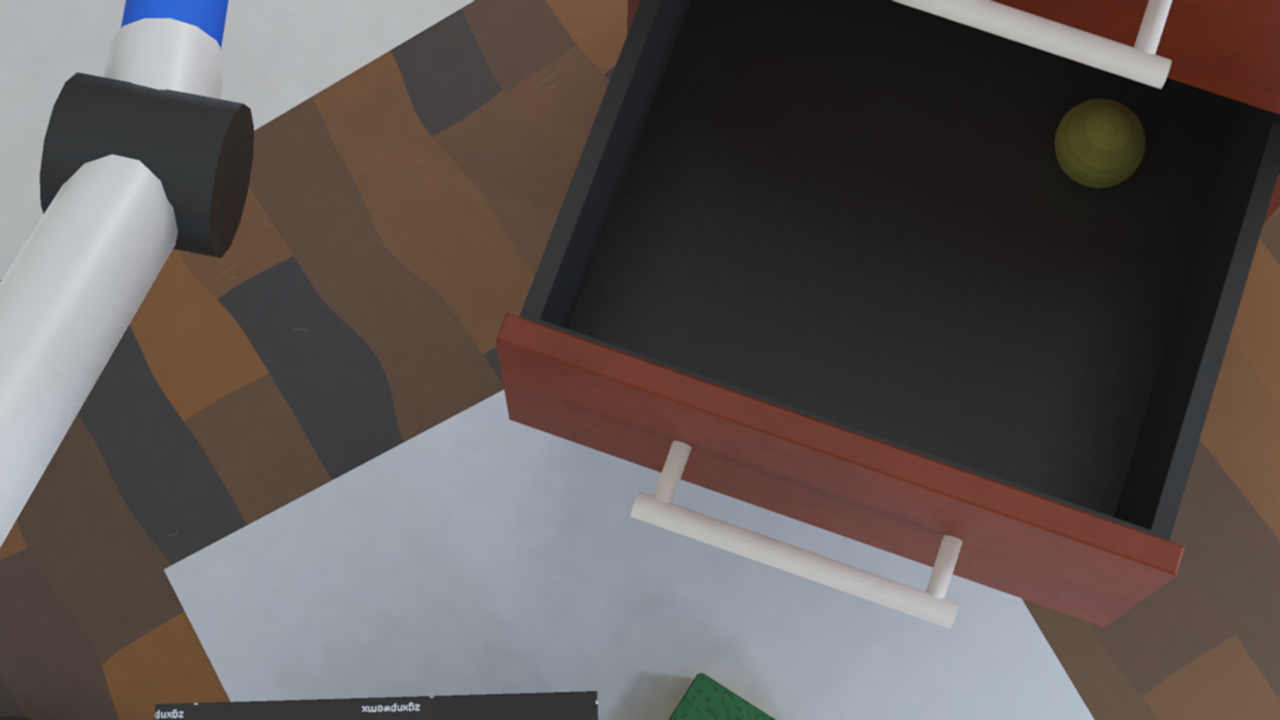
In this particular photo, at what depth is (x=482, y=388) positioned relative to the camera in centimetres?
132.5

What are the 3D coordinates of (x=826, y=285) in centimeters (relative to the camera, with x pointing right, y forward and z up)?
(8.4, 102.8, 3.3)

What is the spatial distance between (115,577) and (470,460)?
21.0cm

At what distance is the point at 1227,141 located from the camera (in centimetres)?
104.8

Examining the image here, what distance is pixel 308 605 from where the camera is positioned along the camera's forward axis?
1290 millimetres

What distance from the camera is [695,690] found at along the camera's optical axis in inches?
49.31

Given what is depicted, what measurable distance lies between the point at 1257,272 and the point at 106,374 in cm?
67.6

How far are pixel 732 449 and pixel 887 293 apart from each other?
146 mm

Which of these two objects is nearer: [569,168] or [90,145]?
[90,145]

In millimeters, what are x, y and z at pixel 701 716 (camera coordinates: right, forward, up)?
(34, 1249, -194)

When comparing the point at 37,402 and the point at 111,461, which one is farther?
the point at 111,461

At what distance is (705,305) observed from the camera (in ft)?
3.360

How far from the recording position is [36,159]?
2.034 meters

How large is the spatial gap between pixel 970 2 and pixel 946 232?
21.6 cm

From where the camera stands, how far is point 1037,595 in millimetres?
976

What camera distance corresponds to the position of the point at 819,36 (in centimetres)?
105.9

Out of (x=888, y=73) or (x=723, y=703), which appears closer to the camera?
(x=888, y=73)
